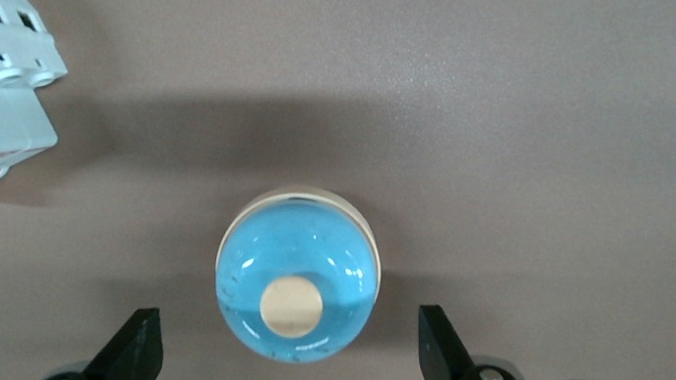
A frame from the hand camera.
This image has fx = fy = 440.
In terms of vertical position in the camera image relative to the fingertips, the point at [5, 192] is further up.
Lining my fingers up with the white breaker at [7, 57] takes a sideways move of 9 centimeters to the left.
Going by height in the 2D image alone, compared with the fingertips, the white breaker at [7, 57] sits higher.
